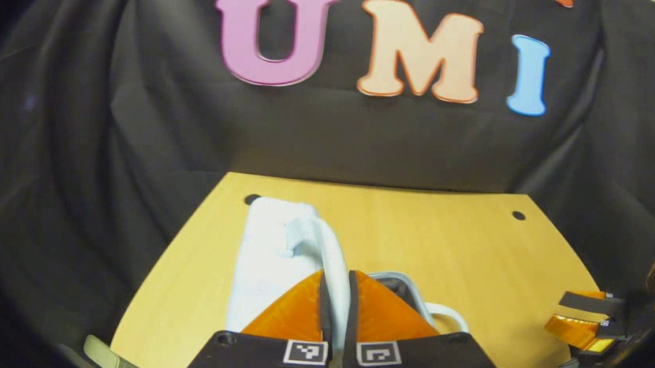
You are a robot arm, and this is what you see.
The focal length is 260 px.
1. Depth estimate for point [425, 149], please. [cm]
approximately 67.5 cm
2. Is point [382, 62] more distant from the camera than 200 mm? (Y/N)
Y
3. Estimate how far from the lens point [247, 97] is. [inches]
approximately 23.9 in
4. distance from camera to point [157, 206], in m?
approximately 0.806 m
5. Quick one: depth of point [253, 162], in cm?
approximately 75.0 cm
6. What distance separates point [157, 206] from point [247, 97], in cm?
approximately 60.3 cm
